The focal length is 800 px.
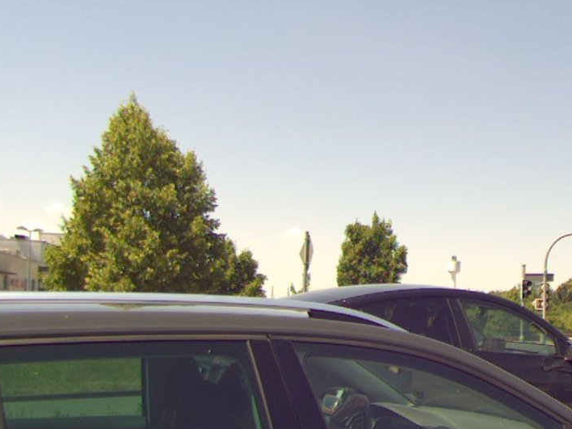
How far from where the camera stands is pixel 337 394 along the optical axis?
3.24 m

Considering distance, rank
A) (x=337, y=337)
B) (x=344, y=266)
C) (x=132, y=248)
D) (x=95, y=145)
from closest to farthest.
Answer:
(x=337, y=337), (x=132, y=248), (x=95, y=145), (x=344, y=266)

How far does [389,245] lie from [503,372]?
46.3m

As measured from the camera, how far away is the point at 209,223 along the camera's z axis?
1122 inches

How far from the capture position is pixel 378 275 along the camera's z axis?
4713 centimetres

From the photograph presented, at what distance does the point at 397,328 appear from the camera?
94.5 inches

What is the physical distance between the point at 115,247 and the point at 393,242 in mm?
25005

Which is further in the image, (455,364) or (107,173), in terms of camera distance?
(107,173)

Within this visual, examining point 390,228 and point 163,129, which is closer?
point 163,129

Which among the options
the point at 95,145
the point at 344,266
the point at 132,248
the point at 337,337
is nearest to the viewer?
the point at 337,337

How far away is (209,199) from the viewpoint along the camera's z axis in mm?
29306

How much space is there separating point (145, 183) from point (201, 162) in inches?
86.6

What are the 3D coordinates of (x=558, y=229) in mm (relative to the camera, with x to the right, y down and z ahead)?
(12635, 543, 35646)

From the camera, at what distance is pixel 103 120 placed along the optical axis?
2828 cm

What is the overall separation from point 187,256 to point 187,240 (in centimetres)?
118

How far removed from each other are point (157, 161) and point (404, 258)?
2419cm

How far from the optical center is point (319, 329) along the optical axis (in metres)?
2.28

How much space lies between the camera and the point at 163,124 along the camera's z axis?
94.5 feet

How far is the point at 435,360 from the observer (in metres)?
2.31

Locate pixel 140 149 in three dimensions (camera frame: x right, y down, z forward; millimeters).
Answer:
(-4707, -2029, 28263)

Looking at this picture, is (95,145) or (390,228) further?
(390,228)

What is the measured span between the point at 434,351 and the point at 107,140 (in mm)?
26845

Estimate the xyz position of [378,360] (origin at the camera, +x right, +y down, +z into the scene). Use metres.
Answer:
(0.27, 0.41, 2.29)
